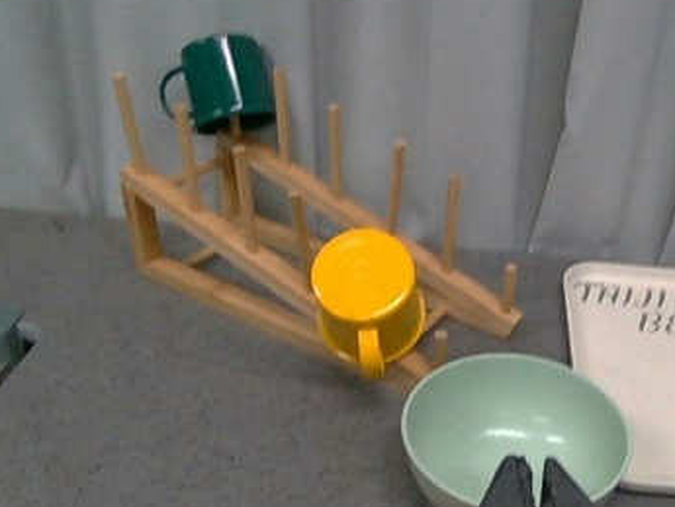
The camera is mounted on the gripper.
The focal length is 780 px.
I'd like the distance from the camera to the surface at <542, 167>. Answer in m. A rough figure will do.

0.71 meters or so.

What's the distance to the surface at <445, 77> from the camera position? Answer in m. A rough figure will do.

0.67 meters.

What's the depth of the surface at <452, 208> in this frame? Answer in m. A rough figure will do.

That's 0.62 meters.

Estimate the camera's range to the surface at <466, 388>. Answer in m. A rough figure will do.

I'd say 0.50 meters.

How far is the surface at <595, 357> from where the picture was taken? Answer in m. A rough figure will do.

Approximately 0.59 meters.

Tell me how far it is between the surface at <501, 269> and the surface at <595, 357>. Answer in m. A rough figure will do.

The distance is about 0.15 meters.

